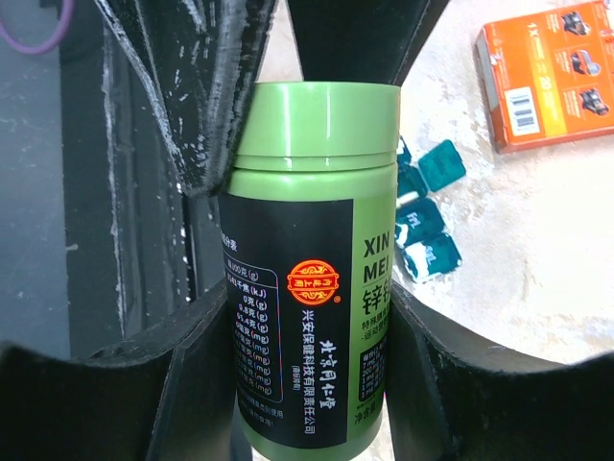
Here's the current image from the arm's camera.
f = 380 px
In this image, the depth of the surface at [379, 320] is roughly 0.104 metres.
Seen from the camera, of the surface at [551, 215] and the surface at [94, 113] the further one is the surface at [94, 113].
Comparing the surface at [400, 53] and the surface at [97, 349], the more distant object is the surface at [97, 349].
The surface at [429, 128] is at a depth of 0.312 metres.
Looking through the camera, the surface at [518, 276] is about 0.294 metres away.
